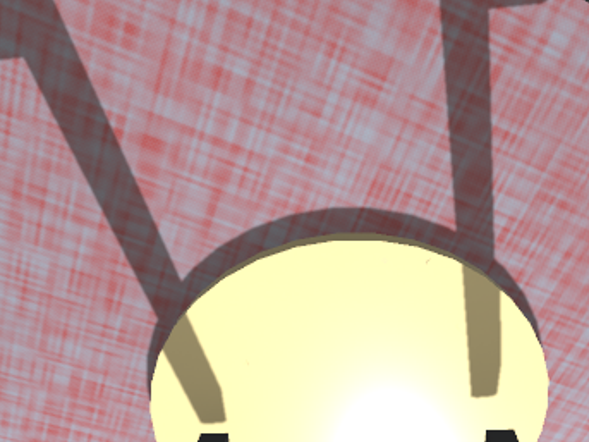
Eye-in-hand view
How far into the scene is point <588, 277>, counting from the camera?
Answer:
0.101m
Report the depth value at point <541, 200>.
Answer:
0.096m
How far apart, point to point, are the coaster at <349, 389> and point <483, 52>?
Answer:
0.079m
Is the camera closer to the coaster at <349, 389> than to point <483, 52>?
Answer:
No
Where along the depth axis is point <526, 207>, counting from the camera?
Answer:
0.097m
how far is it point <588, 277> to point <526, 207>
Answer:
0.024m
